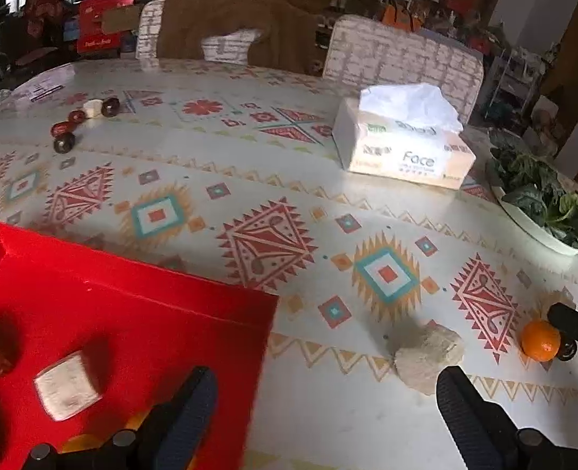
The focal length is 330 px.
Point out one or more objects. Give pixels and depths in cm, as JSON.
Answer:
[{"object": "pale cube", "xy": [66, 392], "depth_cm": 11.8}, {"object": "red tray", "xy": [117, 305], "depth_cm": 18.2}, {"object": "patterned desk", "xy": [276, 173], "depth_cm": 30.9}]

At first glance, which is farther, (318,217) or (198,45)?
(198,45)

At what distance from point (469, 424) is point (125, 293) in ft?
0.64

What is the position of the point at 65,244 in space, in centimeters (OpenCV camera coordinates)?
(-14.0, 0.0, 17.0)

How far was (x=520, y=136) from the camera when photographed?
9.409ft

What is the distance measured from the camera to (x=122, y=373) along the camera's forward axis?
153 mm

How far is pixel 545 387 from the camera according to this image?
0.573ft

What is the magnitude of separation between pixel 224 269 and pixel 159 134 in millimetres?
212

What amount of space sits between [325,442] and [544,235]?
335 millimetres

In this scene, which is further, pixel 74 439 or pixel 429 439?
pixel 429 439

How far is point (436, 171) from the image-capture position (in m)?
0.32

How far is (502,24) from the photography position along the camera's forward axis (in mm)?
3083

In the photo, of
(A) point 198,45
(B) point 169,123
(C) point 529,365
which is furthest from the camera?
(A) point 198,45

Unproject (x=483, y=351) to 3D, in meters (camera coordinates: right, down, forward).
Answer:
(0.140, 0.082, 0.196)

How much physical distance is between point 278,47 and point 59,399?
807 millimetres

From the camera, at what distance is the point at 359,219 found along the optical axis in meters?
0.28

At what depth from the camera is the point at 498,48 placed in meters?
2.81

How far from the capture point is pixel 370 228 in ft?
0.89
